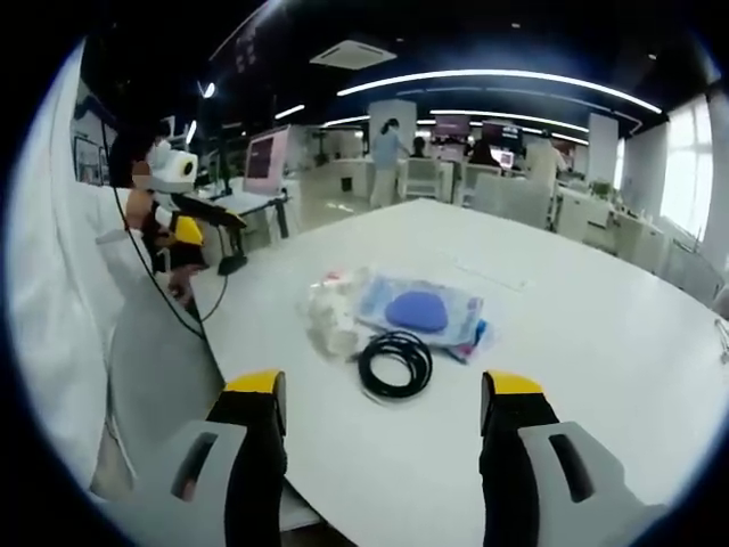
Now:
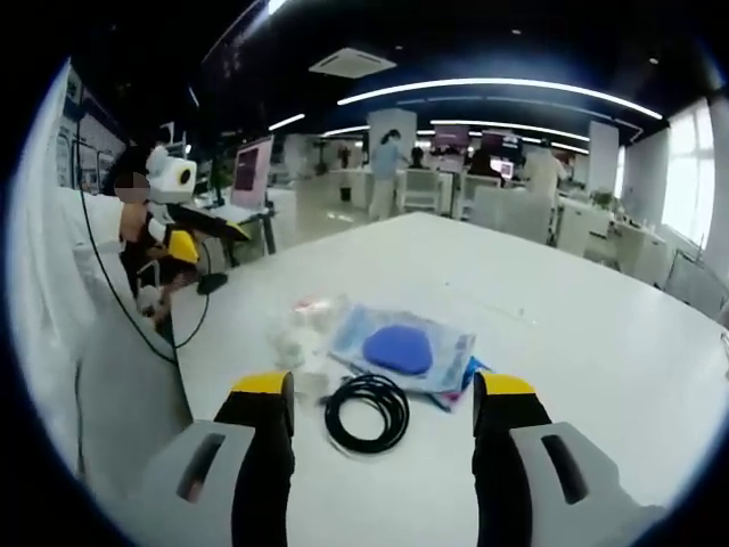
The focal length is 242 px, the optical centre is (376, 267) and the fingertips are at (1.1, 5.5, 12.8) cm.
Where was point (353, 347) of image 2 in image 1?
[376, 312]
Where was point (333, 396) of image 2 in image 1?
[363, 352]
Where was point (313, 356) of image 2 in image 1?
[345, 317]
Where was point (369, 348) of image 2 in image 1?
[391, 312]
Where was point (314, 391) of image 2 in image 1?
[345, 350]
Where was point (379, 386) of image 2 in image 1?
[404, 343]
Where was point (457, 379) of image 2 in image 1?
[471, 332]
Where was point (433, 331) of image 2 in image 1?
[446, 295]
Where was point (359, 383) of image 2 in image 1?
[385, 340]
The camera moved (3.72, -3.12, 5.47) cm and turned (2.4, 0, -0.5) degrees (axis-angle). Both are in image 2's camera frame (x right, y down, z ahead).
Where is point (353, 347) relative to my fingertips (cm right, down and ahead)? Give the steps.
Match in image 1: (376, 312)
Lens distortion: too large to triangulate
Estimated depth ≈ 37.9 cm
Right of the camera ≈ -3.8 cm
Down from the camera ≈ 13.1 cm
From the fingertips = (right, down, depth) − fingertips = (-3.8, 13.1, 37.9) − (1.1, 5.5, 12.8) = (-4.9, 7.6, 25.1) cm
Between the fingers? no
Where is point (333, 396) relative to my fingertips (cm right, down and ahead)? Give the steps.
Match in image 1: (363, 352)
Lens distortion: too large to triangulate
Estimated depth ≈ 28.4 cm
Right of the camera ≈ -5.8 cm
Down from the camera ≈ 17.1 cm
From the fingertips = (right, down, depth) − fingertips = (-5.8, 17.1, 28.4) − (1.1, 5.5, 12.8) = (-6.9, 11.6, 15.6) cm
Between the fingers? no
